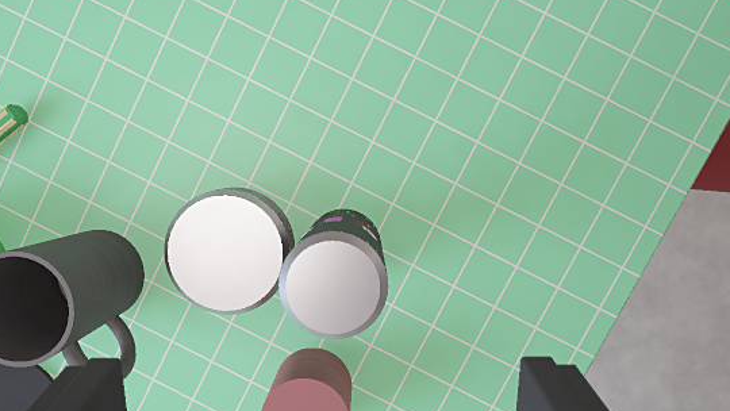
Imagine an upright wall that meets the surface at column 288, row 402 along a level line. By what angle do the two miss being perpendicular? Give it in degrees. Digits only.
0
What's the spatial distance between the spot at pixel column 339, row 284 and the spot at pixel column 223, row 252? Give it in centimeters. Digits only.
12.8
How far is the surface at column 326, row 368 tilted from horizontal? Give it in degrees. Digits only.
90
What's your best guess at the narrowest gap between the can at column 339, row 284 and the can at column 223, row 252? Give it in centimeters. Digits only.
0.8
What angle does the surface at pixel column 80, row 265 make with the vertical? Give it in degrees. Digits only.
0
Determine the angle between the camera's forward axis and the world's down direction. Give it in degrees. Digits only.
5
